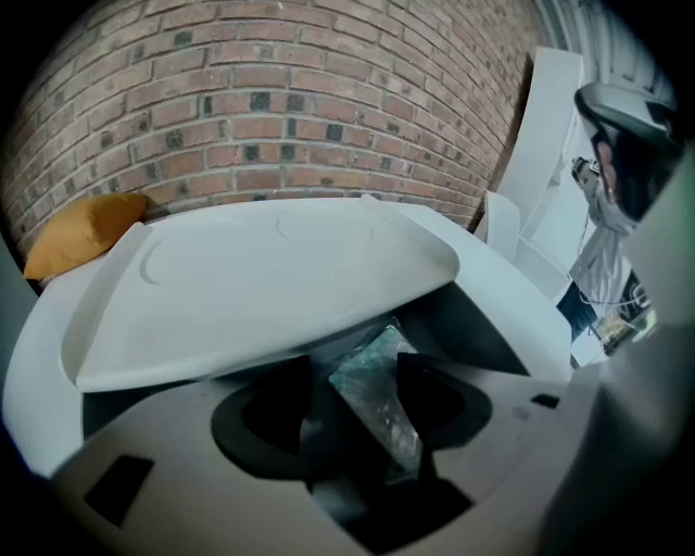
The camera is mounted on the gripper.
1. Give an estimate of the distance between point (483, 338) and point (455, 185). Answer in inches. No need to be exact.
31
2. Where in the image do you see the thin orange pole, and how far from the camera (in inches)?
not in view
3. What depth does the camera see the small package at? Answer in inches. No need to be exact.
3
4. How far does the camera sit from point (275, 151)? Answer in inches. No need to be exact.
12
